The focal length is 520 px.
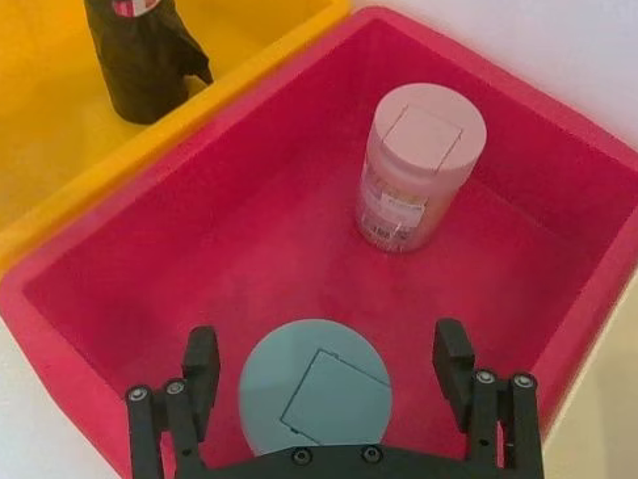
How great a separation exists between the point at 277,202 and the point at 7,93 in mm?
188

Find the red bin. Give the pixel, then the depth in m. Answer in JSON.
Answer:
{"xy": [512, 95], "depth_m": 0.258}

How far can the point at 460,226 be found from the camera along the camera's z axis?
0.293 metres

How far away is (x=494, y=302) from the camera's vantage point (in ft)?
0.887

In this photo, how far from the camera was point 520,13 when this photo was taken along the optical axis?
0.257 meters

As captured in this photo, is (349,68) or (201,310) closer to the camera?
(201,310)

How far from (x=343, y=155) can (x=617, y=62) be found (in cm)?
14.7

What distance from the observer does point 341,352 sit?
0.171m

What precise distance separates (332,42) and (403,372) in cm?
16.9

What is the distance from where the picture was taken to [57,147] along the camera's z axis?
0.301 m

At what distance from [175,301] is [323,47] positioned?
15.0 centimetres

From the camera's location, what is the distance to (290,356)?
0.168 m

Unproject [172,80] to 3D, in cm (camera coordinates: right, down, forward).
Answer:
(-8.3, -9.0, 28.9)

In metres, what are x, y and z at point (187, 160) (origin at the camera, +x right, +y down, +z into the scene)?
(-0.057, -0.034, 0.221)

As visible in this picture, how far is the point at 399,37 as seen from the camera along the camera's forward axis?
0.911ft

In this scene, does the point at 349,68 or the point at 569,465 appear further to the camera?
the point at 349,68

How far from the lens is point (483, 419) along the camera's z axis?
0.457 feet

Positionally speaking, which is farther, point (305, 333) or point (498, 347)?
point (498, 347)
